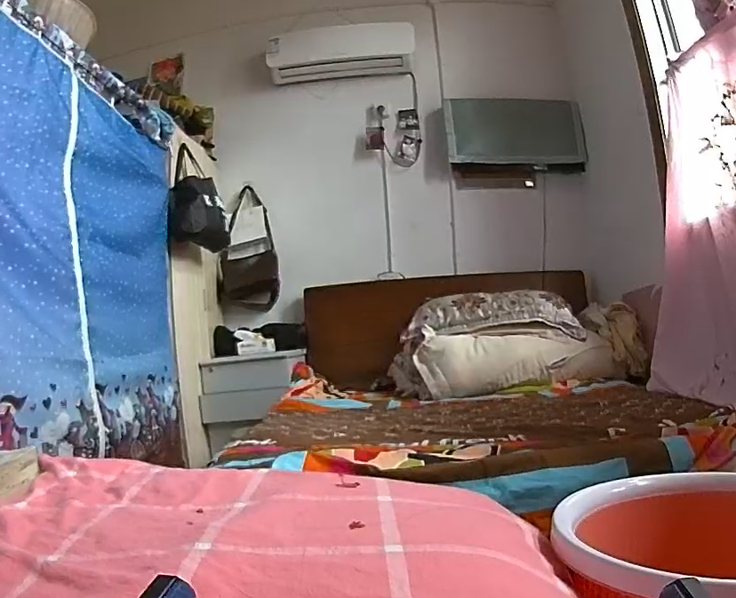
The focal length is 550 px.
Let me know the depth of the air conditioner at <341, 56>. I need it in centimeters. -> Around 281.5 centimeters.
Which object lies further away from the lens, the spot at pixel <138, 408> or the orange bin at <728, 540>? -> Looks like the spot at pixel <138, 408>.
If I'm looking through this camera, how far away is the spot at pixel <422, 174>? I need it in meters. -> 2.892 meters from the camera.
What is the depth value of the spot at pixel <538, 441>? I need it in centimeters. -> I'd estimate 109.2 centimeters.
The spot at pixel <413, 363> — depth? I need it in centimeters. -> It's roughly 226.8 centimeters from the lens.
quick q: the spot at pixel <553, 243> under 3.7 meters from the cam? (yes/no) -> Yes.
